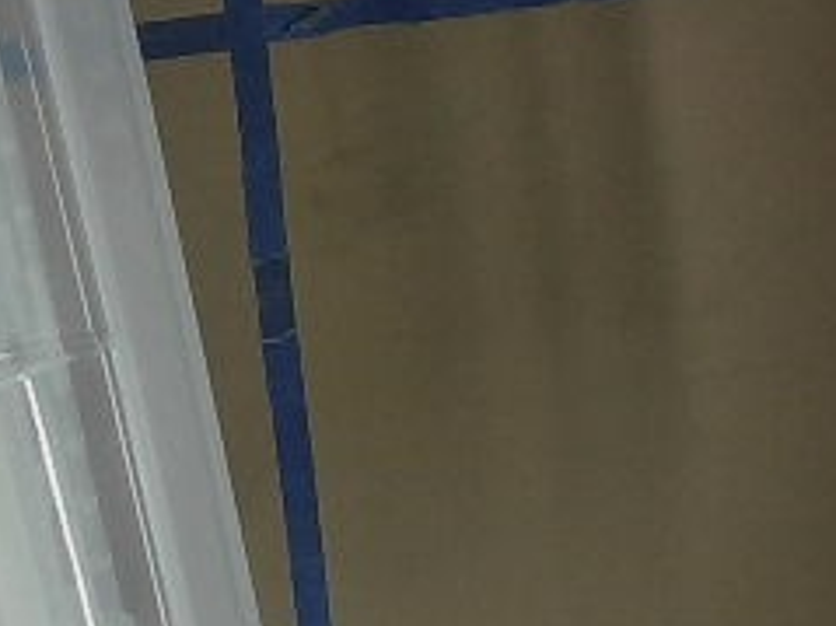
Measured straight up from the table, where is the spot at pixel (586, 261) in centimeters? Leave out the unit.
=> 0.0
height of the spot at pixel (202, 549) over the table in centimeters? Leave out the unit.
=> 17.8
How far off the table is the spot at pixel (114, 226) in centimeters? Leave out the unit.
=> 17.3
